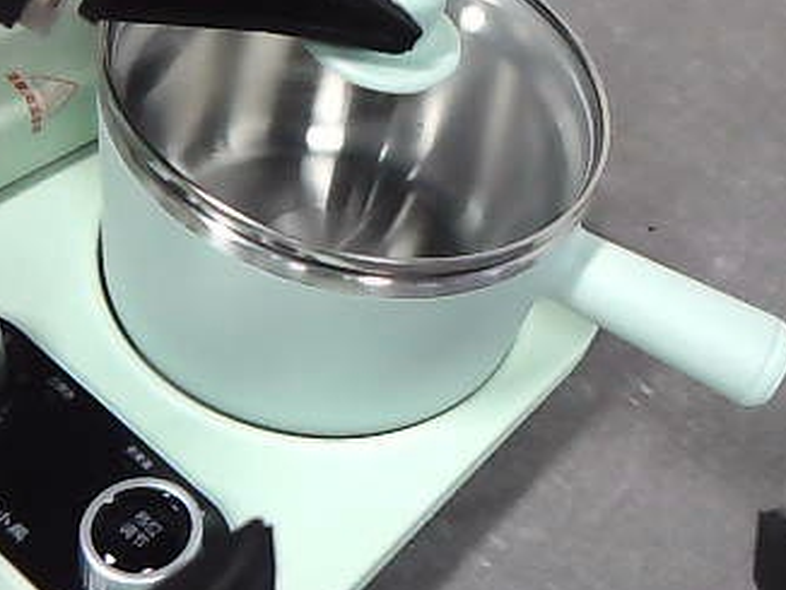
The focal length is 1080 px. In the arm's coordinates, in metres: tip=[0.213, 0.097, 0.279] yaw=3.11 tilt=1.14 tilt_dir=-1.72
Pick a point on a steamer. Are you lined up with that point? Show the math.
Steamer: at (304, 321)
Going straight down, the gripper lands: below the picture
Offset right in the picture ≈ -0.030 m
Offset up in the picture ≈ 0.142 m
Picture right, in the arm's axes = (cos(yaw), sin(yaw)) = (cos(3.11), sin(3.11)) = (-1.000, 0.032)
Picture up, in the arm's axes = (-sin(yaw), cos(yaw)) = (-0.032, -1.000)
Move = offset right × picture right + offset up × picture up = -0.030 × (-1.000, 0.032) + 0.142 × (-0.032, -1.000) = (0.025, -0.143) m
Goal = tip + move = (0.213, 0.097) + (0.025, -0.143) = (0.238, -0.046) m
Length of the move = √(0.025² + (-0.143)²) = 0.145 m
Lined up (within 0.02 m)? 0.145 ≥ 0.02, so no
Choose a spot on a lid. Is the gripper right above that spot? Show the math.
Lid: at (495, 30)
Going straight down, the gripper lands: below the picture
Offset right in the picture ≈ 0.018 m
Offset up in the picture ≈ 0.260 m
Picture right, in the arm's axes = (cos(yaw), sin(yaw)) = (cos(3.11), sin(3.11)) = (-1.000, 0.032)
Picture up, in the arm's axes = (-sin(yaw), cos(yaw)) = (-0.032, -1.000)
Move = offset right × picture right + offset up × picture up = 0.018 × (-1.000, 0.032) + 0.260 × (-0.032, -1.000) = (-0.026, -0.259) m
Goal = tip + move = (0.213, 0.097) + (-0.026, -0.259) = (0.187, -0.162) m
Length of the move = √((-0.026)² + (-0.259)²) = 0.260 m
Lined up (within 0.02 m)? 0.260 ≥ 0.02, so no
